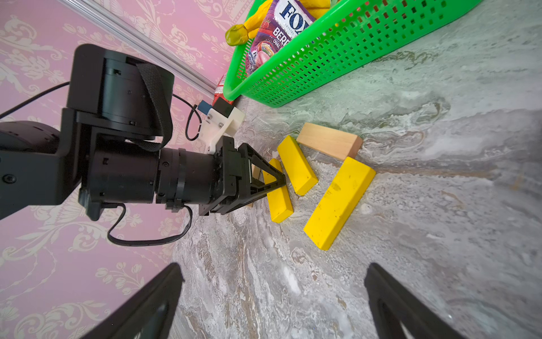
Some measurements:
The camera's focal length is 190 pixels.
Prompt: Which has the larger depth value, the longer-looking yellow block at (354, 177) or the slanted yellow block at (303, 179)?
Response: The slanted yellow block

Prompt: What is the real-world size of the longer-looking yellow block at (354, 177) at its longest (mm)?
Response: Roughly 89mm

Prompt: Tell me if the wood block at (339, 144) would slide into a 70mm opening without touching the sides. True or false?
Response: True

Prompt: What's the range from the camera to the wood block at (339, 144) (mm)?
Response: Roughly 216mm

